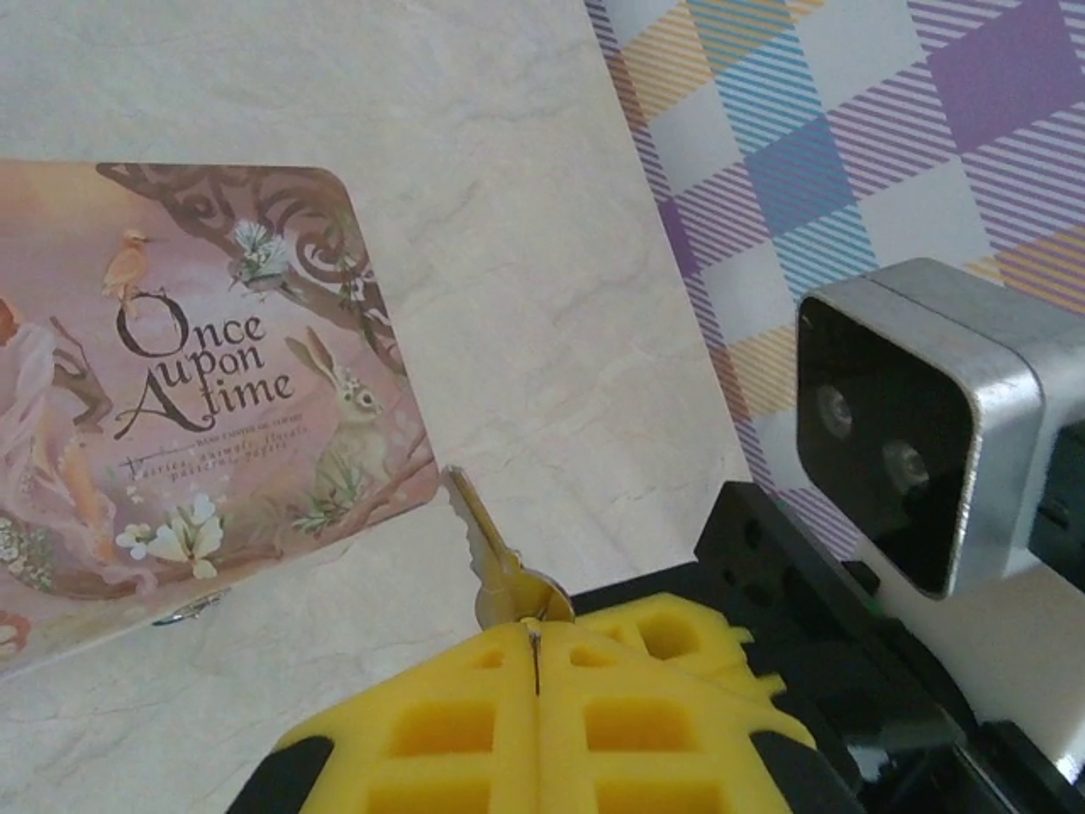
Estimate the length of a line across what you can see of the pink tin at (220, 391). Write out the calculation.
Real size ≈ 18.5 cm
Endpoints: (220, 165), (220, 587)
Apparent size = 587 - 165 = 422 px
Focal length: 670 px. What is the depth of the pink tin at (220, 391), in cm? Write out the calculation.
Distance = focal length × real size / apparent size = 670 × 18.5 / 422 = 29.4 cm
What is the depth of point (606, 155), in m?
0.651
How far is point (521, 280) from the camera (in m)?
0.535
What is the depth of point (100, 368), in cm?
25.1
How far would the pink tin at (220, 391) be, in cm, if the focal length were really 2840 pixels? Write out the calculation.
Distance = focal length × real size / apparent size = 2840 × 18.5 / 422 = 124.5 cm
